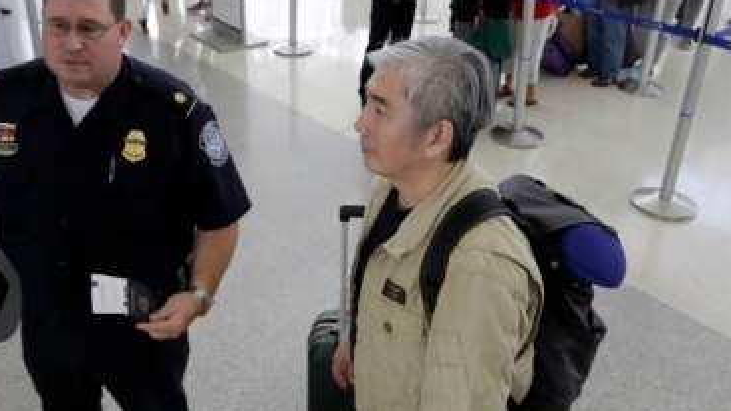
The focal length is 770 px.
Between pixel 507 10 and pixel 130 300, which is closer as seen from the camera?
pixel 130 300

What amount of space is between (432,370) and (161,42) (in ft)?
20.6

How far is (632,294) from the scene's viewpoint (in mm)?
3593

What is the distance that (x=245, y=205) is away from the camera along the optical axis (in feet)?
6.11

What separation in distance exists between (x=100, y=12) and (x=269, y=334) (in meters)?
1.88

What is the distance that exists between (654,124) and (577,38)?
49.0 inches

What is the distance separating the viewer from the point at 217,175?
178 cm

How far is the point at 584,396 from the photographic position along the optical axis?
9.63ft

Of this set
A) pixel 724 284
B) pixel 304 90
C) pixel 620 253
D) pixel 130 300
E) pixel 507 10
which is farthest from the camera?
pixel 304 90

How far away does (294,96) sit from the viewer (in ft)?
19.3

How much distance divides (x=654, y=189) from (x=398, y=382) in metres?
3.46

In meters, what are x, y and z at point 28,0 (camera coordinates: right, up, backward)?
(-2.36, 1.43, -5.32)

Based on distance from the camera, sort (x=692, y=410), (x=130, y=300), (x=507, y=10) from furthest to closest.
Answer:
(x=507, y=10)
(x=692, y=410)
(x=130, y=300)

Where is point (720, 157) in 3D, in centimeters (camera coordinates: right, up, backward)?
(230, 31, -511)

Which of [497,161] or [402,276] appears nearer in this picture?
[402,276]

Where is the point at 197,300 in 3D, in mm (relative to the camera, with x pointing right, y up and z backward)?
(-410, -233, -1846)

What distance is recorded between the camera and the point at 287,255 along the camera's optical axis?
3774 mm

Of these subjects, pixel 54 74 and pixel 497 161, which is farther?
pixel 497 161

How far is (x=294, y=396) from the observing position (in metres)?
2.86

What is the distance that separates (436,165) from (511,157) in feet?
11.9

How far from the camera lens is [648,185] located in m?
4.72

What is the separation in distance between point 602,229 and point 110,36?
42.5 inches

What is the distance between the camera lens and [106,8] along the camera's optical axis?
158cm
